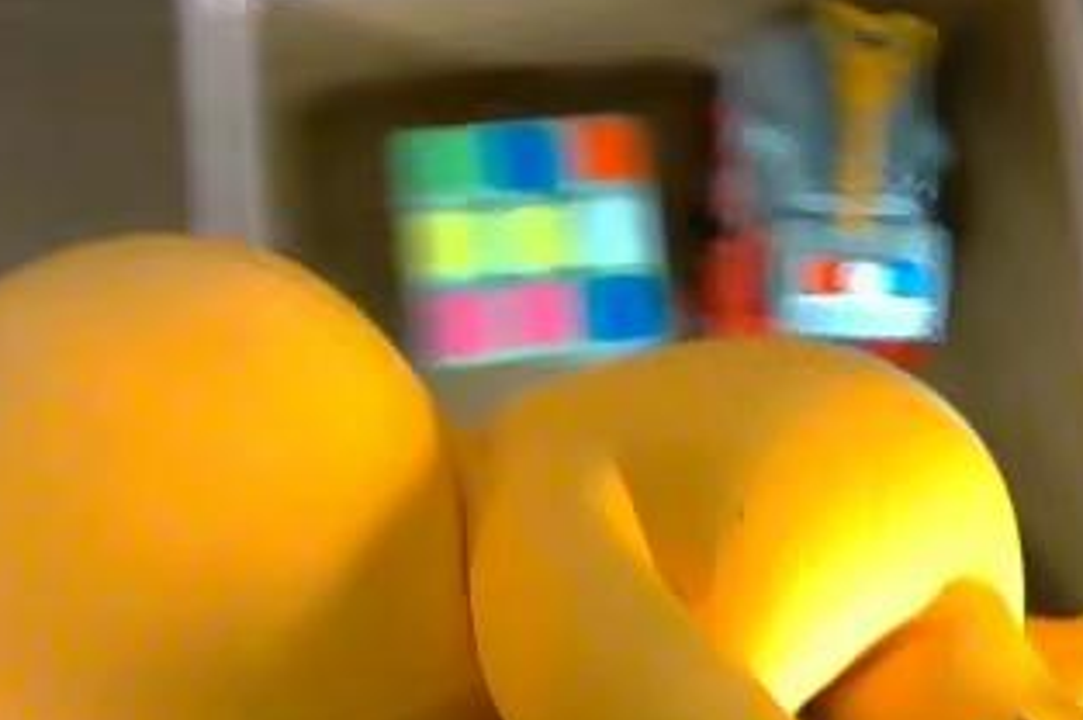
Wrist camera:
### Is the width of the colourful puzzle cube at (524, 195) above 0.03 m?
Yes.

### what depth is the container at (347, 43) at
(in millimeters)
256 mm.

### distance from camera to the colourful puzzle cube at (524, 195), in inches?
10.4 in.

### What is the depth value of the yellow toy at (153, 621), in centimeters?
9.1 cm.

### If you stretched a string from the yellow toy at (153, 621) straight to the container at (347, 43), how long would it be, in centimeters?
19.2 cm.

